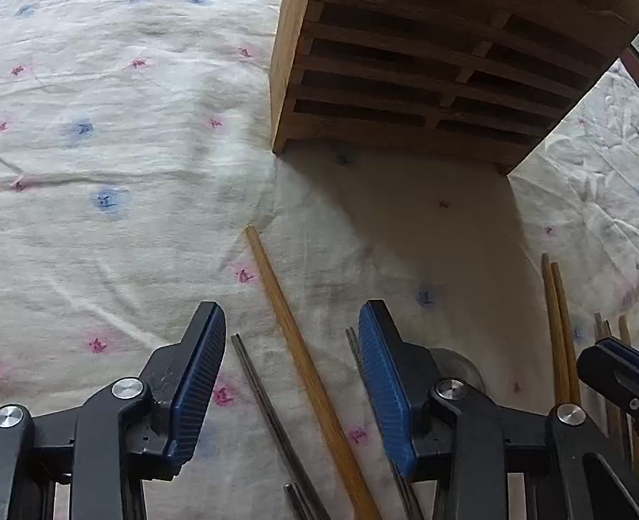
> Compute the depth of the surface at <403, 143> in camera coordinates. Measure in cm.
around 19.1 centimetres
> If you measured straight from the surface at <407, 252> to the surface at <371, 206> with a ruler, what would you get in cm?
around 2.6 centimetres
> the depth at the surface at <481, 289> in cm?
around 18.4 centimetres
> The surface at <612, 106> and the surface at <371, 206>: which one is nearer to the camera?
the surface at <371, 206>
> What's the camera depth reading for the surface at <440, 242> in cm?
around 18.7 centimetres
